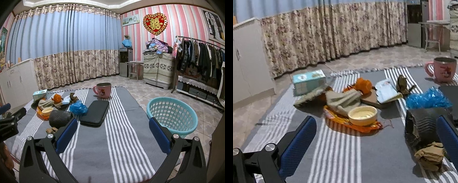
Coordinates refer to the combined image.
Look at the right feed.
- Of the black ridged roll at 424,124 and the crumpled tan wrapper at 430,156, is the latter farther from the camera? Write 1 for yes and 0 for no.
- 0
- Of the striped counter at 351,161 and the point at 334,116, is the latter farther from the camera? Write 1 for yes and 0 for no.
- 1
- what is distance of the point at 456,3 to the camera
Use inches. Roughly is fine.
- 54 inches
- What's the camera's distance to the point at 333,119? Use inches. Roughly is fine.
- 12 inches
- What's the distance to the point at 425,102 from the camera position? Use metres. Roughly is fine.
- 0.27 metres
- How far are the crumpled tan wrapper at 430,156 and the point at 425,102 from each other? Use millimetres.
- 144 millimetres
